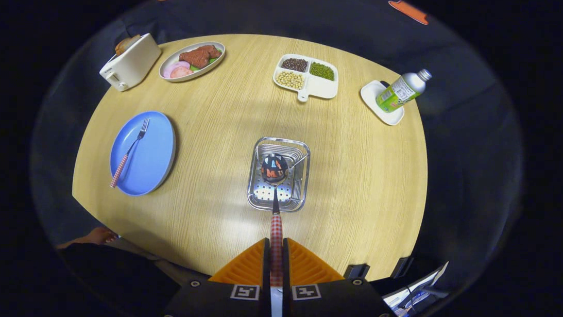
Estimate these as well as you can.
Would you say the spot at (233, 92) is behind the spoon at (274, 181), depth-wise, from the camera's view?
Yes
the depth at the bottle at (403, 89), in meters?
0.265
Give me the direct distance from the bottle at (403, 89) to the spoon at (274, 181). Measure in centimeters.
35.3
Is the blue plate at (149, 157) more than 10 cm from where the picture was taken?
Yes
